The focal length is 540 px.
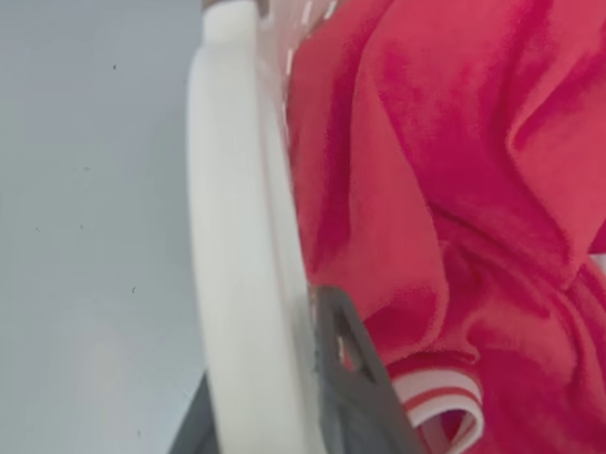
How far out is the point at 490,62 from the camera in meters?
0.139

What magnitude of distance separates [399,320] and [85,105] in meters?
0.187

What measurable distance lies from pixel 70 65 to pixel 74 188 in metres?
0.055

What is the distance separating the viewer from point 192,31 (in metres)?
0.246

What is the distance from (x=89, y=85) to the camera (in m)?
0.245

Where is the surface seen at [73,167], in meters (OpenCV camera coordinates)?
(-0.101, -0.026, 0.241)

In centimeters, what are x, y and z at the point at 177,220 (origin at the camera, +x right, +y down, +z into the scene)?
(-5.5, -0.3, 23.9)

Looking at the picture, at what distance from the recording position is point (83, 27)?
248mm

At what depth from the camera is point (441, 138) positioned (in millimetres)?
138

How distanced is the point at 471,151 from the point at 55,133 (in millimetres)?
185

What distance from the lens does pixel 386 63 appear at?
5.29 inches

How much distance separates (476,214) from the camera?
13.9cm

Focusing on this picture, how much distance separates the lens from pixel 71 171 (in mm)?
241

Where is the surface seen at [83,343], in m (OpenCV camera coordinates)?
(-0.095, 0.051, 0.233)

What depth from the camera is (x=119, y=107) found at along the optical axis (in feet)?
0.802
